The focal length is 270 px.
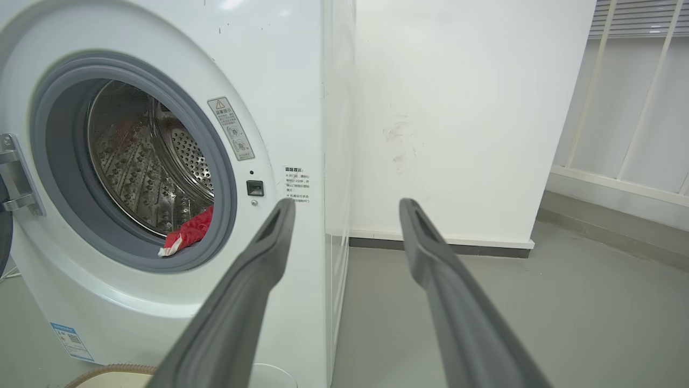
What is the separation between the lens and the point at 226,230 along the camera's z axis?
15.77 inches

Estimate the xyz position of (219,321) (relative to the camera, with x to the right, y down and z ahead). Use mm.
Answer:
(-29, 31, 63)

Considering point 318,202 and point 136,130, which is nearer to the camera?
point 318,202

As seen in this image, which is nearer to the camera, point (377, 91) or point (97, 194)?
point (97, 194)

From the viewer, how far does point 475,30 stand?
0.78 meters

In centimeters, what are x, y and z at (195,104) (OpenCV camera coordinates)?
(-18.6, -11.1, 33.3)

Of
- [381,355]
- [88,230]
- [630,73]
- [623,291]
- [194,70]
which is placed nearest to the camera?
[194,70]

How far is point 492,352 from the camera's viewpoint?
0.183 ft

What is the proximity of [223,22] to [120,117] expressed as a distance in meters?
0.55

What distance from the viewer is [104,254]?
0.45m

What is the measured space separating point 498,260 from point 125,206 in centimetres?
115.9

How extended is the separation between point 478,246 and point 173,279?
0.99m

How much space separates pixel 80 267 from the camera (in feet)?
1.54

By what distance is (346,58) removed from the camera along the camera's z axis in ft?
1.61

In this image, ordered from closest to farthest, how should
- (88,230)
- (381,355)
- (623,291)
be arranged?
(88,230) → (381,355) → (623,291)

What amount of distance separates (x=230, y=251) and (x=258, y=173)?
14.7 centimetres

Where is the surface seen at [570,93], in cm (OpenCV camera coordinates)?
(71.5, -30.8, 80.5)

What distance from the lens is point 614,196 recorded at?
49.24 inches

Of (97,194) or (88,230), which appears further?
(97,194)

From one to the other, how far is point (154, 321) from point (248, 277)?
55.2cm

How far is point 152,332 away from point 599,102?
1823 mm

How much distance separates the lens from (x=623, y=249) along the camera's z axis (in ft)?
3.56

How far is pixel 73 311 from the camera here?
0.50 m
